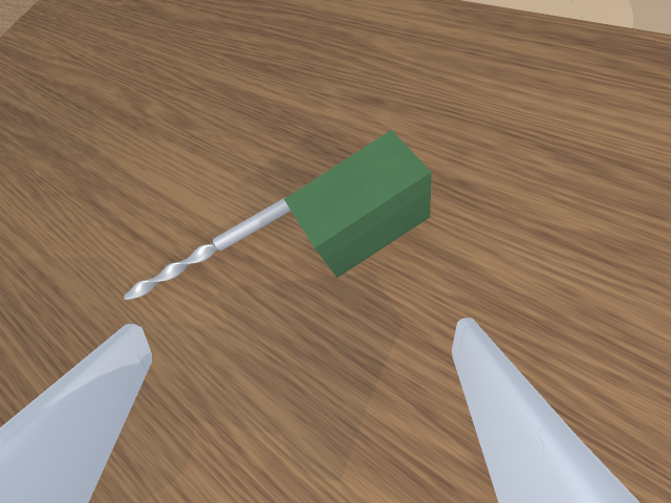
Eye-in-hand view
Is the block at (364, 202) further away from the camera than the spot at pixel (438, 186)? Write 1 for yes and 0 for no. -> 0
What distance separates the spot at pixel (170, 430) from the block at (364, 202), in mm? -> 111mm
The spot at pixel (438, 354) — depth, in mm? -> 118mm
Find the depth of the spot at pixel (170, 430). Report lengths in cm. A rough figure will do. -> 13cm
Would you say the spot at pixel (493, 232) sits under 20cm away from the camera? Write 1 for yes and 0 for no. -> 1
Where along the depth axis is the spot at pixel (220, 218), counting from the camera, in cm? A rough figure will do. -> 16cm
